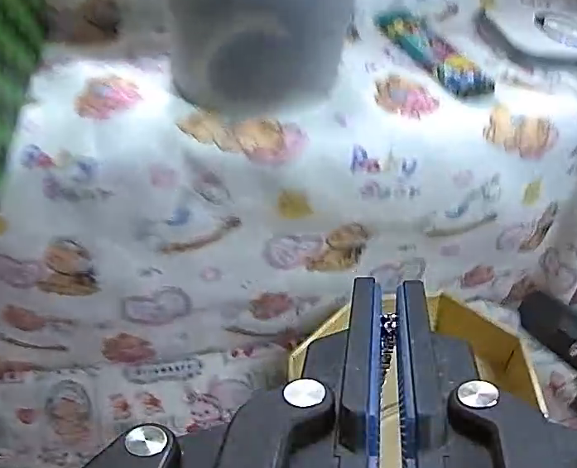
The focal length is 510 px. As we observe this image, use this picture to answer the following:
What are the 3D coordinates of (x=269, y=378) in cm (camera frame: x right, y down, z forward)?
(-1.2, 8.0, 27.5)

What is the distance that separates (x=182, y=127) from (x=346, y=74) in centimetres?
8.4

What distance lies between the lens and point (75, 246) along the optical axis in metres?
0.20

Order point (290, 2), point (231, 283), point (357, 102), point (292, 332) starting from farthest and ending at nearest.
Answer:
point (292, 332)
point (231, 283)
point (357, 102)
point (290, 2)

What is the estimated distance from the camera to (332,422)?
80 millimetres

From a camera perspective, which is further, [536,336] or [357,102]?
[357,102]

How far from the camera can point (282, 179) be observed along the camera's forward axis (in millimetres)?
202

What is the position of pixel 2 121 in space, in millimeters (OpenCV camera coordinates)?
(-109, -37, 167)

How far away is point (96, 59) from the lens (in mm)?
221

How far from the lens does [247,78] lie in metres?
0.19

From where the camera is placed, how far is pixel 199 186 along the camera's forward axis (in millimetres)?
199

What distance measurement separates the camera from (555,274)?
30.1 centimetres

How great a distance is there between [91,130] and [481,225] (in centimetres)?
19.4

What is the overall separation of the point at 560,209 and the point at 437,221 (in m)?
0.10

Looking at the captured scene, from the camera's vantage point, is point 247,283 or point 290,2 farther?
point 247,283

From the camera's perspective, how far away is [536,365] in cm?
28.8

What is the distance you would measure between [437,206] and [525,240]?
3.46 inches

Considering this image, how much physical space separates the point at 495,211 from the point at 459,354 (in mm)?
170

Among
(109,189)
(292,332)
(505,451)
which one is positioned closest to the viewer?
(505,451)

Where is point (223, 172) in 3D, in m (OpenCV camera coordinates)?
(-0.026, -0.023, 0.195)

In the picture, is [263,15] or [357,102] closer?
[263,15]

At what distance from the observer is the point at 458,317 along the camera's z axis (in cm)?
26.7

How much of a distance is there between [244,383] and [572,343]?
174 mm
